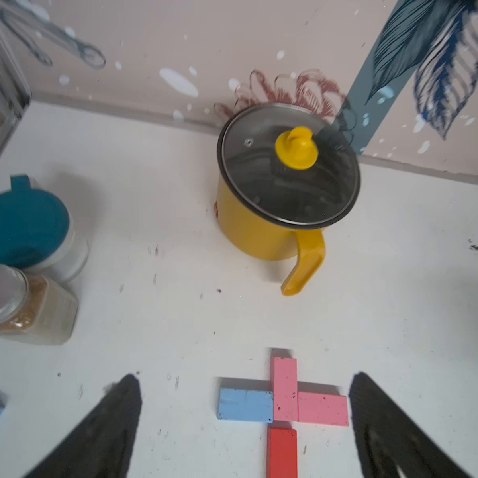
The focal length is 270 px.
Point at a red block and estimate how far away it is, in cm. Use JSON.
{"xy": [281, 453], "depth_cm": 28.0}
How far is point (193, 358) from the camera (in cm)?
31.5
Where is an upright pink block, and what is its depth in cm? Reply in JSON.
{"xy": [285, 389], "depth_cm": 30.6}
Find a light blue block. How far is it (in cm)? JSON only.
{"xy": [245, 405], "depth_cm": 29.3}
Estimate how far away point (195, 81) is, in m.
0.44
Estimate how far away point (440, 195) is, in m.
0.51
